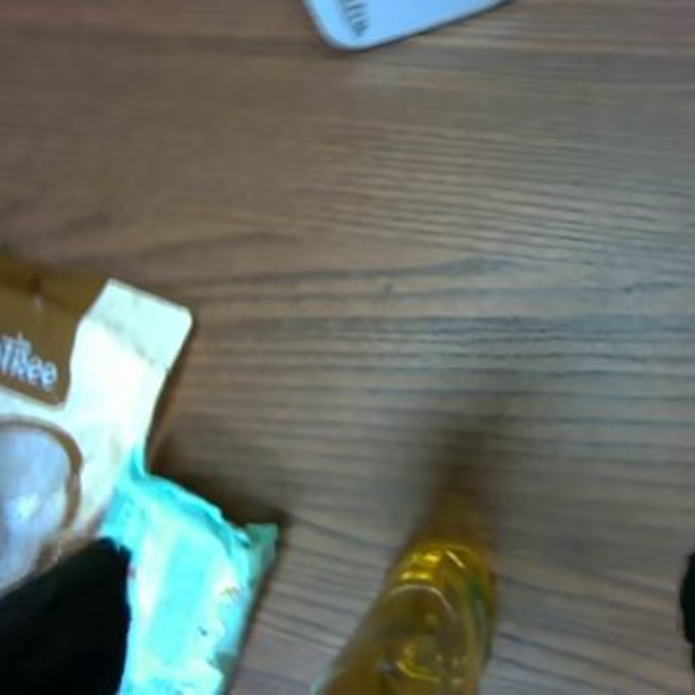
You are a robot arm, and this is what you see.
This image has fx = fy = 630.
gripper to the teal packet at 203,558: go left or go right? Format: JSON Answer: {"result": "left"}
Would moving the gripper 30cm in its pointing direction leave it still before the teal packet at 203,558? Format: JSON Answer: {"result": false}
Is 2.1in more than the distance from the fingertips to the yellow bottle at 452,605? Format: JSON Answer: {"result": false}
